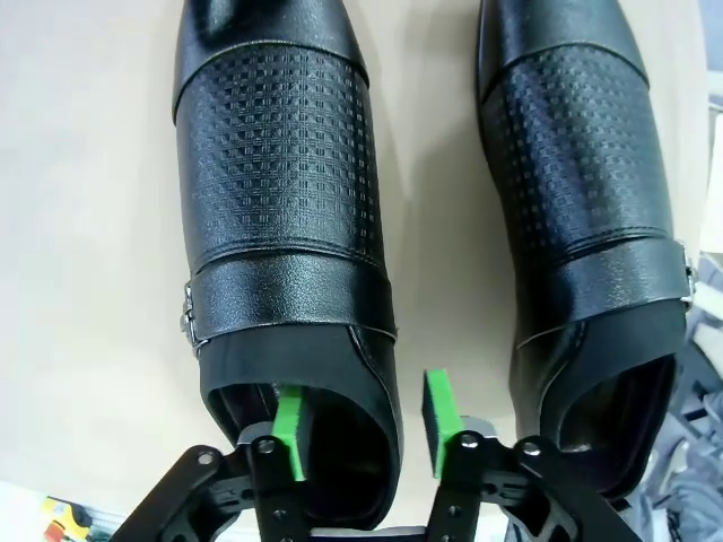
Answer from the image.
pixel (61, 381) farther than the tan counter at (79, 226) by	5.1 centimeters
pixel (322, 293) camera depth	12.3 centimeters
pixel (548, 463) z distance from camera	8.9 centimeters
estimated depth of pixel (216, 98)	13.1 centimeters
depth reading for pixel (477, 53)	15.9 centimeters
pixel (120, 251) distance from viewpoint	20.6 centimeters
measured depth of pixel (25, 210)	19.5 centimeters
